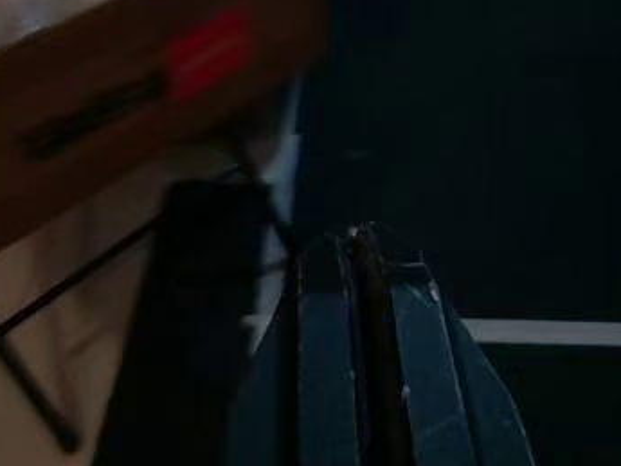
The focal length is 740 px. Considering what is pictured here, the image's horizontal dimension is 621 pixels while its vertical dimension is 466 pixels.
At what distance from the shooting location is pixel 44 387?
97.8 centimetres

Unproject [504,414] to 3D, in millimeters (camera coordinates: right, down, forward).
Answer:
(19, 18, 76)

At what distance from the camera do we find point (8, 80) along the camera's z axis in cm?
52.9

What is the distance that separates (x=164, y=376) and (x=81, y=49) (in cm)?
52.9

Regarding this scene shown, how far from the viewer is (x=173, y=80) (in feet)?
2.12

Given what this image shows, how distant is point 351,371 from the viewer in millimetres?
75

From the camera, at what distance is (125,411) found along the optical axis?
3.102 ft

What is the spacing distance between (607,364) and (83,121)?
698 mm

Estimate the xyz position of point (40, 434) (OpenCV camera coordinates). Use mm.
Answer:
(-336, 249, 937)

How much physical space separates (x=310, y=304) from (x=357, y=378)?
0.01m

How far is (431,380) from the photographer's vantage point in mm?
74

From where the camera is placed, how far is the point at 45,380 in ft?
3.23

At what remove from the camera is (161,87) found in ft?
2.10

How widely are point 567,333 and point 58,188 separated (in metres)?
0.67

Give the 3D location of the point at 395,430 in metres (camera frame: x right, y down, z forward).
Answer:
(0.008, 0.018, 0.071)

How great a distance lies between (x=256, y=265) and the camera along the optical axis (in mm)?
1088
